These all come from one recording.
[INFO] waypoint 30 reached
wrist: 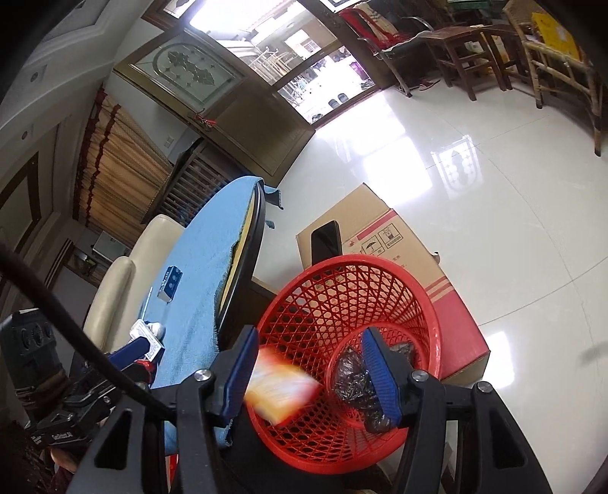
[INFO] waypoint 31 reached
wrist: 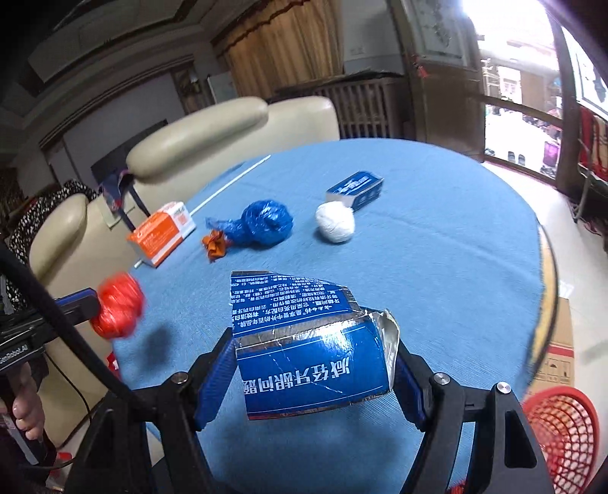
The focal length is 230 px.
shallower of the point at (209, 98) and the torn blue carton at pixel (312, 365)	the torn blue carton at pixel (312, 365)
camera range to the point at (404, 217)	12.6 inches
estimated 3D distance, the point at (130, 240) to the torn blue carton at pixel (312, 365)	18.0 inches
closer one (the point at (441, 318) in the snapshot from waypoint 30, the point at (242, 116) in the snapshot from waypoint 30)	the point at (441, 318) in the snapshot from waypoint 30
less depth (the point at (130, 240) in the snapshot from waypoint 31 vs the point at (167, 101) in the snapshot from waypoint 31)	the point at (130, 240) in the snapshot from waypoint 31
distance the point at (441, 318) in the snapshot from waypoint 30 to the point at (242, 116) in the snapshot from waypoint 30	87.0 inches
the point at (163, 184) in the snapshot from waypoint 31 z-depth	23.0 inches
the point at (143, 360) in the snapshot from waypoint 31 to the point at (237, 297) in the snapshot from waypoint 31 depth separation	4.7 inches
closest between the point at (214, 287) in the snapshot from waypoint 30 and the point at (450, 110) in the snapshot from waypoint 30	the point at (214, 287) in the snapshot from waypoint 30
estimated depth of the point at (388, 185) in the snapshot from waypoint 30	44.7 inches
